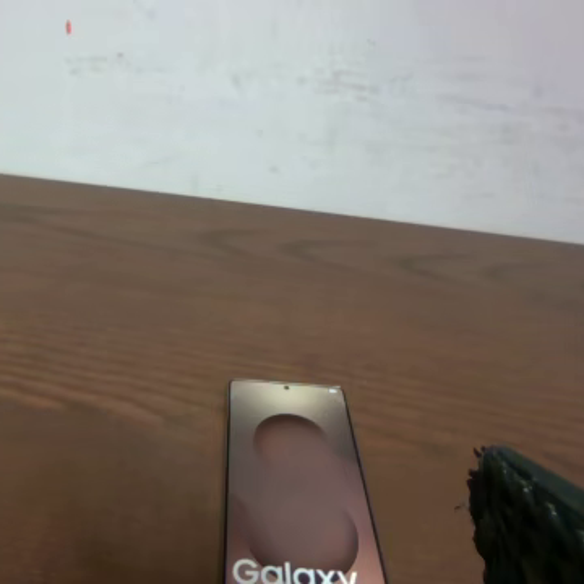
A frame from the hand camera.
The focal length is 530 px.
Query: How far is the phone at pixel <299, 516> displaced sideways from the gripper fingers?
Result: 4.3 cm right
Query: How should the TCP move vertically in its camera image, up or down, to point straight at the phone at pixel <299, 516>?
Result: down
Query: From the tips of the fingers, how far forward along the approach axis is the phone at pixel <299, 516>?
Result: 11.7 cm
